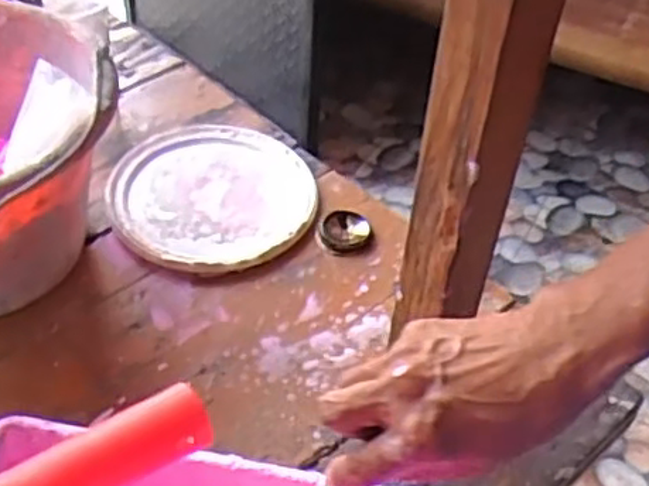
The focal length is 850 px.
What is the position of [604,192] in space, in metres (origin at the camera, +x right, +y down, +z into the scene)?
(0.652, -0.117, 1.991)

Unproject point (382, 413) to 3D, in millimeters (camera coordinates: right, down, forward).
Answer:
(26, 77, 383)

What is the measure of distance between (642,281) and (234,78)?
5.826 feet

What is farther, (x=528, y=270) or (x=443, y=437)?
(x=528, y=270)

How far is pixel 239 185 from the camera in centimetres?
77.3

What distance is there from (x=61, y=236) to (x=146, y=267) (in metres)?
0.09

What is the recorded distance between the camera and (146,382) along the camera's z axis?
2.072 feet

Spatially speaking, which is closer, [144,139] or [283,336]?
[283,336]

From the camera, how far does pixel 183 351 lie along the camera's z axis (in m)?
0.64

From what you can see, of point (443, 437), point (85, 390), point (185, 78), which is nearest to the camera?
point (443, 437)

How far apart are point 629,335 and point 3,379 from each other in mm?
448

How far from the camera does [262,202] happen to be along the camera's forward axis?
754mm

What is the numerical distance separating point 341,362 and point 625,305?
0.30 metres

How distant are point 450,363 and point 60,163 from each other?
296mm

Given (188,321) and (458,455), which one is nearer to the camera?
(458,455)

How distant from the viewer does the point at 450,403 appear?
1.208ft

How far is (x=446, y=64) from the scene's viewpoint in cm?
42.6

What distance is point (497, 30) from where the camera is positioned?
0.39 m

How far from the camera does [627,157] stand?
2.09m

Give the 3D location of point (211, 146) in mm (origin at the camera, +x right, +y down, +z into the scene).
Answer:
(-108, -93, 806)

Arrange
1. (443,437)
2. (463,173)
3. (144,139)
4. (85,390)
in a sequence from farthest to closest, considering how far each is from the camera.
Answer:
(144,139)
(85,390)
(463,173)
(443,437)

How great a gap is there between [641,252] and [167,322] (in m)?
0.38

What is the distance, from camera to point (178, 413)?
34.1 centimetres
